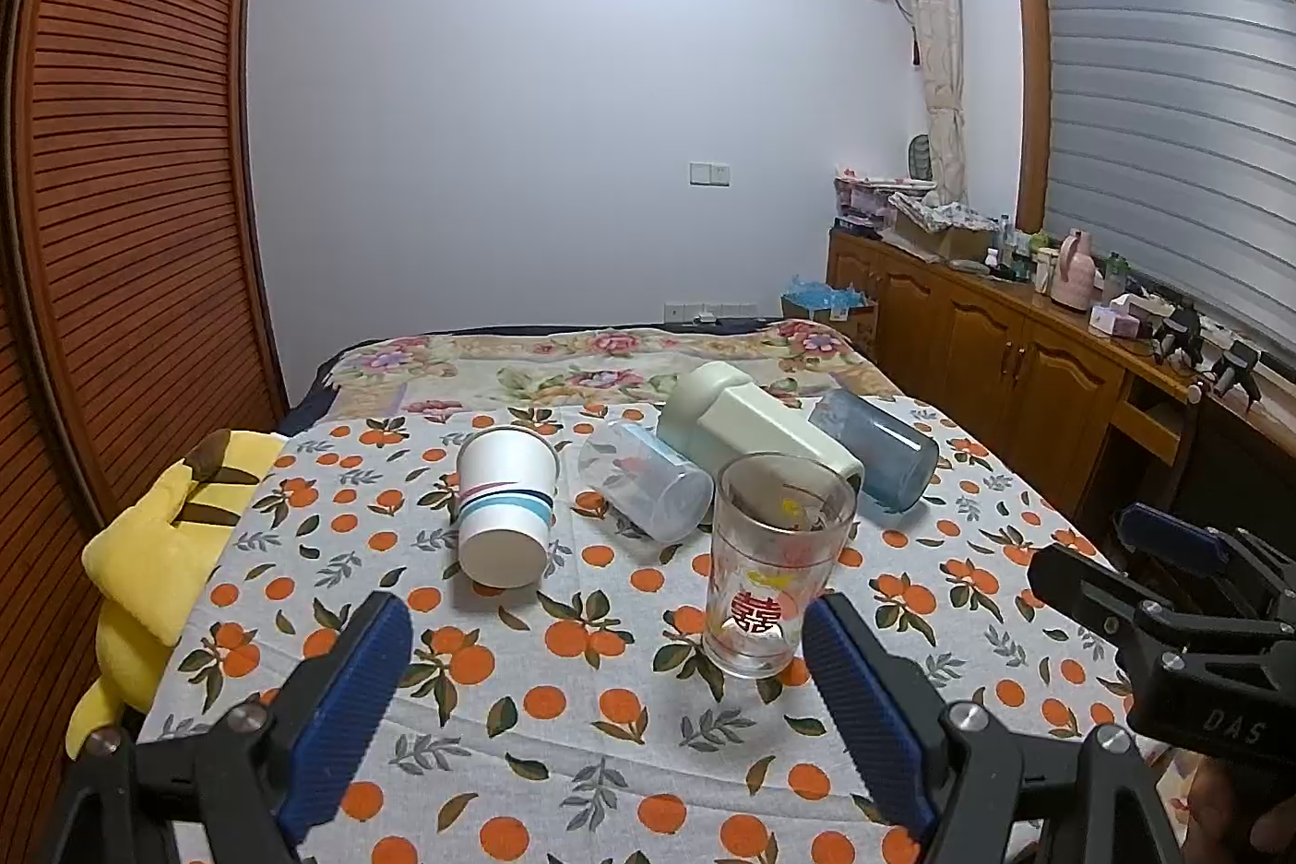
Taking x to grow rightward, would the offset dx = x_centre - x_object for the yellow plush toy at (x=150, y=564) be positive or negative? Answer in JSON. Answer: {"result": "positive"}
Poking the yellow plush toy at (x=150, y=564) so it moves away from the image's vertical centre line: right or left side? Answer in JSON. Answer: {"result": "right"}
